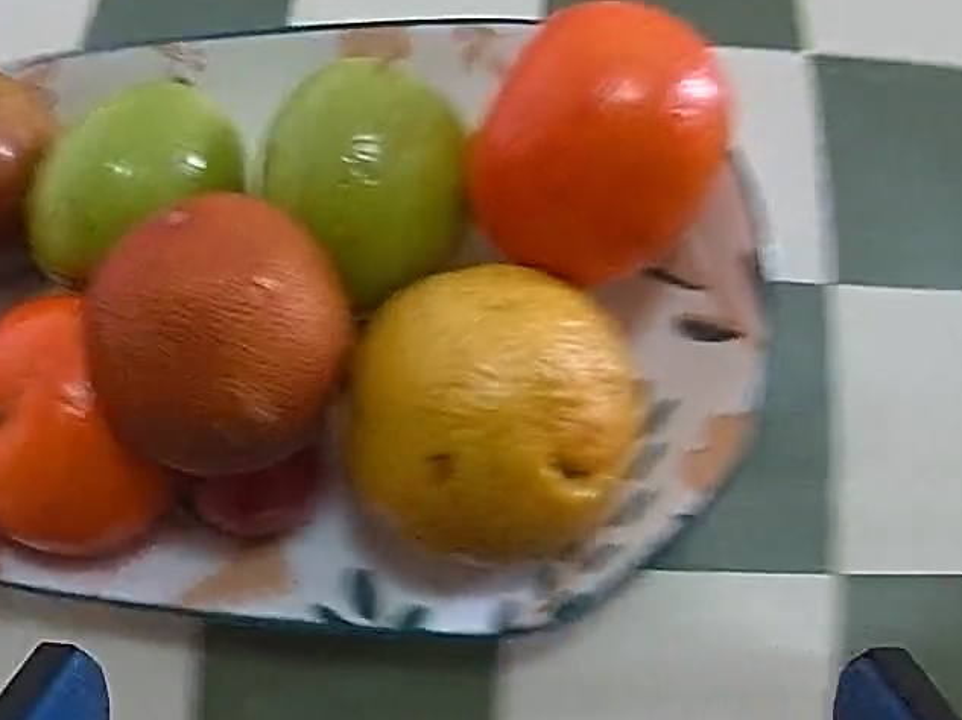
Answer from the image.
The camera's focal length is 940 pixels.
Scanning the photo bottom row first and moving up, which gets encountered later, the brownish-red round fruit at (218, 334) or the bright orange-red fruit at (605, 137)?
The bright orange-red fruit.
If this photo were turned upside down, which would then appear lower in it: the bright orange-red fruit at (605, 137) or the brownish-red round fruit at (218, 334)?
The bright orange-red fruit.
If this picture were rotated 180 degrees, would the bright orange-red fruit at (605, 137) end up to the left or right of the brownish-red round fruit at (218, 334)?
Left.
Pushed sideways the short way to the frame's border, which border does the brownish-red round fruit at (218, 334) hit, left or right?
Left.
